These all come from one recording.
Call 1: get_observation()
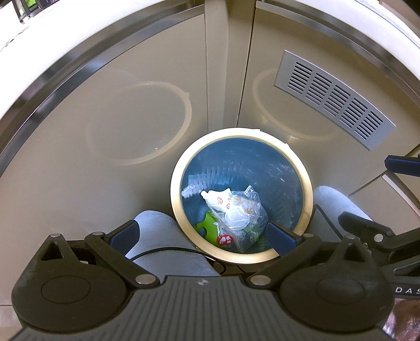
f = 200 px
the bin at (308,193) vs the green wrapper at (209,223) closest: The bin.
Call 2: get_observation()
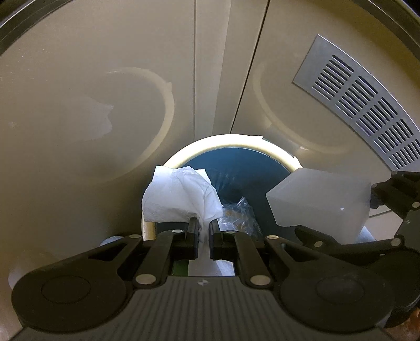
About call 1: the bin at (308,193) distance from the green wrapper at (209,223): 29.1 cm.
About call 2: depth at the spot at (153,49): 14.1 cm.
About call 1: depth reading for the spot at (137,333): 3.5 cm.
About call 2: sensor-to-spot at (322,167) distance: 30.8 cm.
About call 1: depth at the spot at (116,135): 22.8 cm.
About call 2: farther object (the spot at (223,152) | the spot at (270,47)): The spot at (223,152).
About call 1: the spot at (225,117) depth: 50.9 cm.
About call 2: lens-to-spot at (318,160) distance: 30.6 cm.
